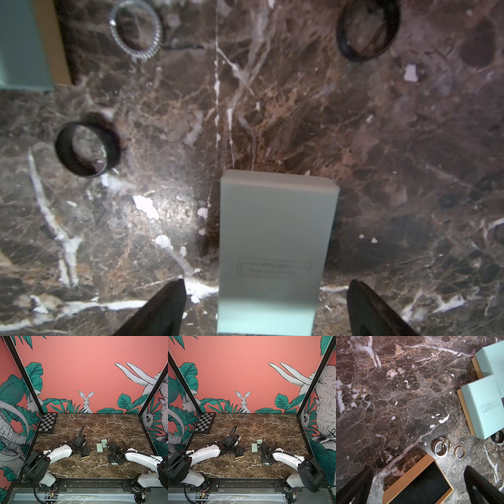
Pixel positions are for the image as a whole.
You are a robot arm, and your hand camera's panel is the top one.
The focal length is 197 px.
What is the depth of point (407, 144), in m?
0.097
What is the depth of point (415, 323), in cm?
12.9
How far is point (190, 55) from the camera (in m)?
0.083
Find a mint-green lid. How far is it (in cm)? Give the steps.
Location: (275, 242)
Endpoints: (219, 251), (325, 256)
Span in pixels = √((325 − 219)² + (256 − 251)²) = 106 px
True span ≈ 5.0 cm
Distance = focal length × true span ÷ span in pixels = 197 × 5.0 ÷ 106 = 9.3 cm
